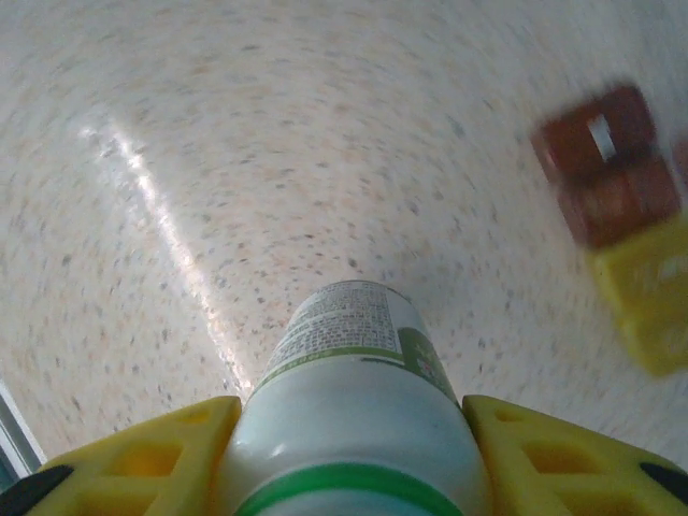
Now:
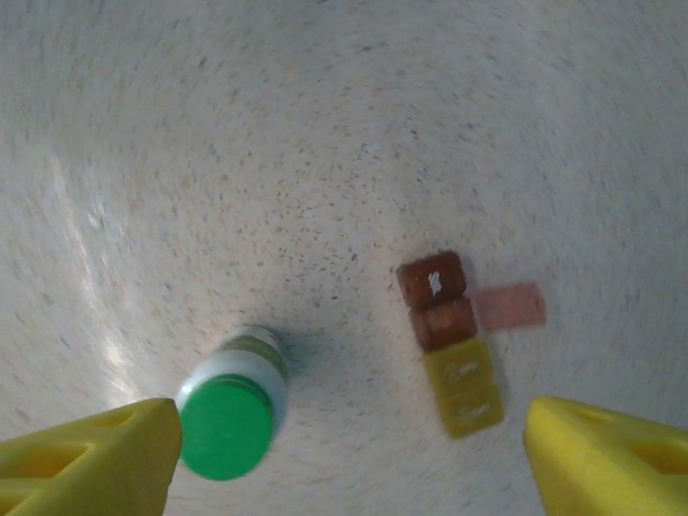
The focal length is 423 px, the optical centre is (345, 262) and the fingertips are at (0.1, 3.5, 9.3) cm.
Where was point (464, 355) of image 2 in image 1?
[660, 251]
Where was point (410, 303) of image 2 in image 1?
[559, 181]
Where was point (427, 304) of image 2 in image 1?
[590, 178]
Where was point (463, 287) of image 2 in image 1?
[650, 135]
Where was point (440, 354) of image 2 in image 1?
[618, 254]
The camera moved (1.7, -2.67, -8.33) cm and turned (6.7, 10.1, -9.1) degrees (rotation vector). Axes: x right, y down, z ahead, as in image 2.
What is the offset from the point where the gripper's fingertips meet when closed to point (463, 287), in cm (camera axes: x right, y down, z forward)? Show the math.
Same point in image 1: (650, 135)
Lens distortion: small
Without the rotation = (650, 135) rotated by (-6.7, -10.1, 9.1) degrees = (554, 235)
Disparity in x = 554 - 463 = 91 px
Pixels from centre = 554 - 345 = 209 px
Depth = (focal length * move right - pixels from centre * move ahead) / disparity = (423 * 1.7 - 209 * (-8.33)) / 91 = (719.1 - (-1740.97)) / 91 = 2460.07 / 91 = 27.0 cm
Right of the camera = (x - centre x) * depth / focal length = (463 - 345) * 27.0 / 423 = 7.5 cm
Down from the camera = (y - centre y) * depth / focal length = (287 - 262) * 27.0 / 423 = 1.6 cm
Offset = (right, down, depth) - fingertips = (7.5, 1.6, 27.0) - (0.1, 3.5, 9.3) = (7.4, -1.9, 17.7) cm
Would closing now pinch that exact spot? no
